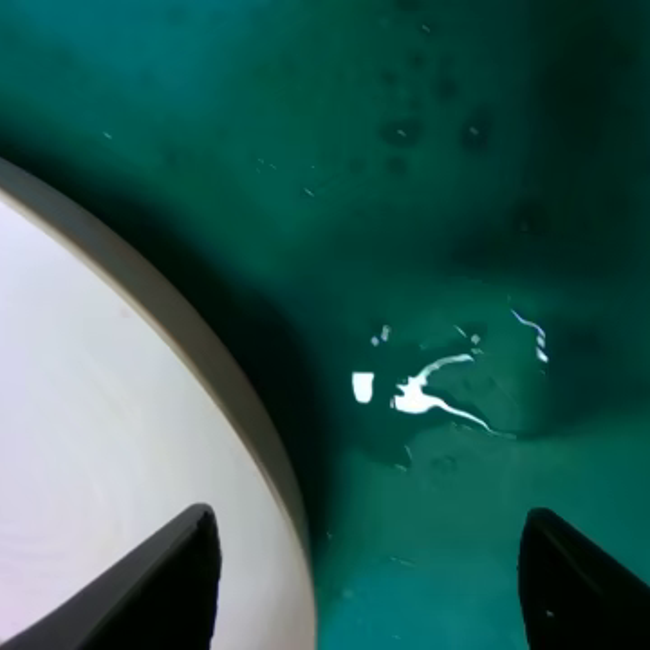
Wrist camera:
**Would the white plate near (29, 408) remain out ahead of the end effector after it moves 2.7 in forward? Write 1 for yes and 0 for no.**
0

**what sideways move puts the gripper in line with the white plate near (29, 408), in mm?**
72 mm to the left

